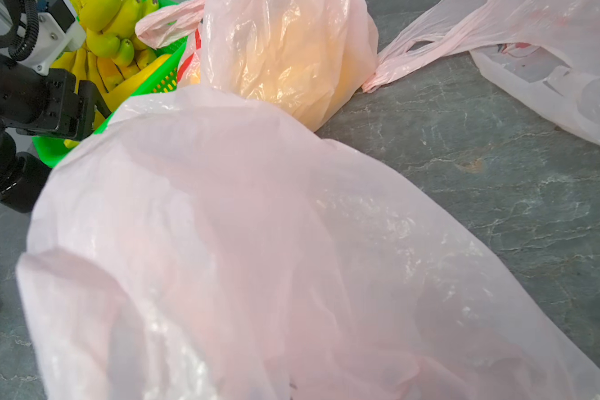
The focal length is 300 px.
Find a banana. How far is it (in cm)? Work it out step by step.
Location: (120, 26)
Opposite edges: (116, 34), (141, 0)
Size in pixels = sqrt((141 - 116)^2 + (34 - 0)^2) = 42 px
Actual size ≈ 6.0 cm
Depth = focal length * actual size / size in pixels = 300 * 6.0 / 42 = 42.9 cm
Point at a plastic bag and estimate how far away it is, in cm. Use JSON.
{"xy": [591, 33], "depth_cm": 25.3}
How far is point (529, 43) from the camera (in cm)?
27.8
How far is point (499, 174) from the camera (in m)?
0.260
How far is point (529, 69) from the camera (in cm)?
27.2
